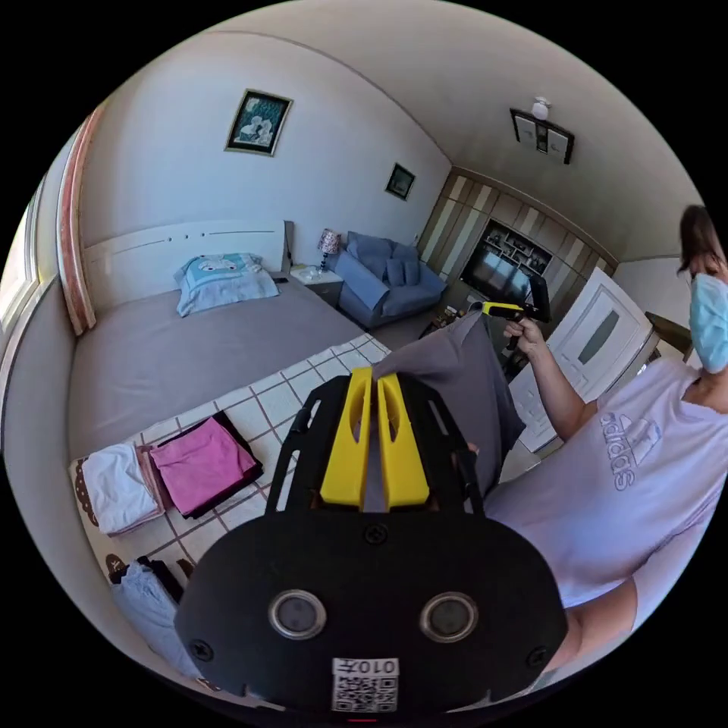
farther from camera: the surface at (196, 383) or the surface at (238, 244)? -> The surface at (238, 244)
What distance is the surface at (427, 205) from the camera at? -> 3.23 metres
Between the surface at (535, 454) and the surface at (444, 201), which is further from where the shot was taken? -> The surface at (444, 201)
